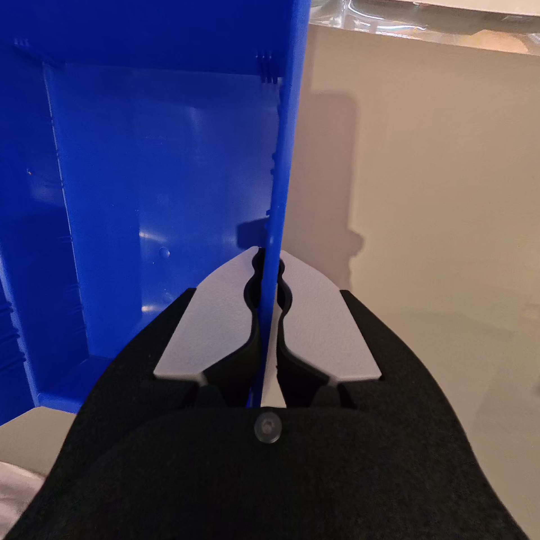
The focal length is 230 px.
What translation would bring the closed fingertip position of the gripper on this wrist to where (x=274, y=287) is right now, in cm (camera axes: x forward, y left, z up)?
(-4.3, -0.2, -1.8)

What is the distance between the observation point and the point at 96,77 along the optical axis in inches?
6.37

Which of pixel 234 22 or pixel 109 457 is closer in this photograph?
pixel 109 457

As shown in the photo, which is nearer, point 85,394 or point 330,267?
point 330,267

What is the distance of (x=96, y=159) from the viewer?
18.1 cm

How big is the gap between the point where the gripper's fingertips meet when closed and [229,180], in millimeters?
70

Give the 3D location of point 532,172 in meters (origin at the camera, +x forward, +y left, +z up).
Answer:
(0.144, -0.167, 0.062)

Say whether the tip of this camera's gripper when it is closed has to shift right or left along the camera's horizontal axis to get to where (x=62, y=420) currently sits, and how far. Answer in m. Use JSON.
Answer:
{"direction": "left", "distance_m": 0.267}

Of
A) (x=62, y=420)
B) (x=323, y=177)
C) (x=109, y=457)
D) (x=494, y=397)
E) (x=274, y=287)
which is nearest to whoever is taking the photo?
(x=109, y=457)

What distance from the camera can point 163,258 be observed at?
198mm

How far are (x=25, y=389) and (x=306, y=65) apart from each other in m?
0.329

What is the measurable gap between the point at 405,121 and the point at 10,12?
9.05 inches

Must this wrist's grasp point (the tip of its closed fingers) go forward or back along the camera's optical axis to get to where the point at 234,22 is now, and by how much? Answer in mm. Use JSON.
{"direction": "back", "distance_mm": 34}

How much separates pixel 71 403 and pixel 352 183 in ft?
0.969

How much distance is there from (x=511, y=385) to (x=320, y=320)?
0.745ft

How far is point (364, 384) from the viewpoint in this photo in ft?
0.201

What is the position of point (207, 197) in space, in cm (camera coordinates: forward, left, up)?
(17.6, 4.8, 5.7)

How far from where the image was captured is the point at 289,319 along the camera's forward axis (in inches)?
3.17

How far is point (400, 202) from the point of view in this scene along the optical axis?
0.160 m

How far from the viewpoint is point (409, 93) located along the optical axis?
0.465ft

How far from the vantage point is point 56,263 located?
0.646 ft

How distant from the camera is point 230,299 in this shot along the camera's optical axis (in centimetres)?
8.9

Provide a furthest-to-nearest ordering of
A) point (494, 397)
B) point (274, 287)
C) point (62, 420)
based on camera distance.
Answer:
point (62, 420), point (494, 397), point (274, 287)

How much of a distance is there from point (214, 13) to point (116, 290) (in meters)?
0.214

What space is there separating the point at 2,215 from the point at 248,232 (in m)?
0.172

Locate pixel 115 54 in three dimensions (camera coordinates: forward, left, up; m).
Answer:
(0.145, 0.099, 0.138)
